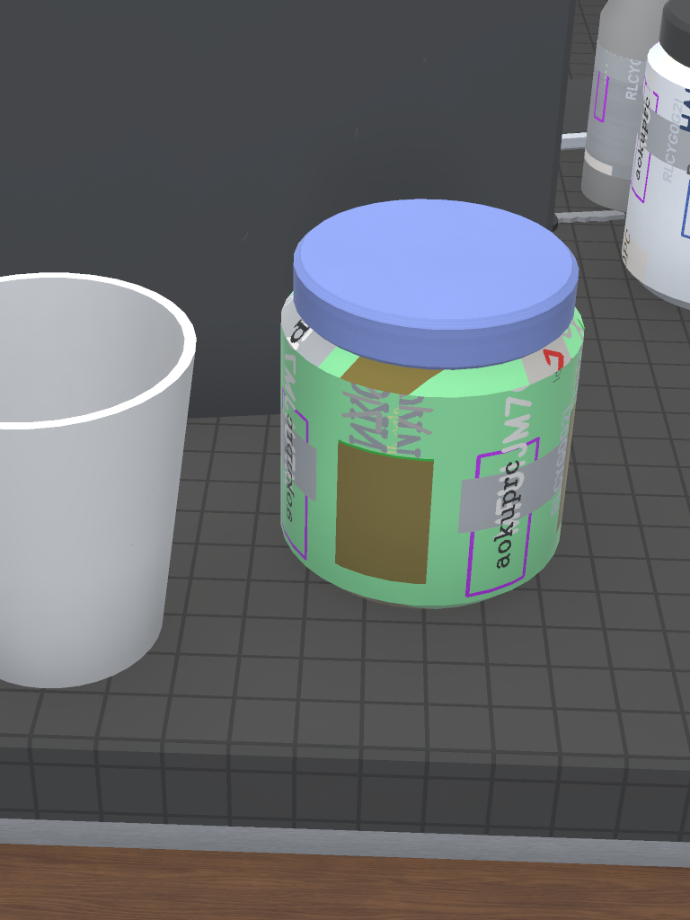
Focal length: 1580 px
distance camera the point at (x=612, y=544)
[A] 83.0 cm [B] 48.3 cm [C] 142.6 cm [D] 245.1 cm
B
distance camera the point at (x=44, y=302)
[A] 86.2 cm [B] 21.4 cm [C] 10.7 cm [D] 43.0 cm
D
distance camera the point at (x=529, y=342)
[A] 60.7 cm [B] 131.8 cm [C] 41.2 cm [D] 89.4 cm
C
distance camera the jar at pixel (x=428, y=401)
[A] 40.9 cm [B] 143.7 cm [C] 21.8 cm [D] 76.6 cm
A
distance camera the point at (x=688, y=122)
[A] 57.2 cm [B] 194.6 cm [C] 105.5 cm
A
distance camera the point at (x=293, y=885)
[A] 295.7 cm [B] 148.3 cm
B
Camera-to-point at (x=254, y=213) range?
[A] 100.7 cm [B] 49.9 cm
B
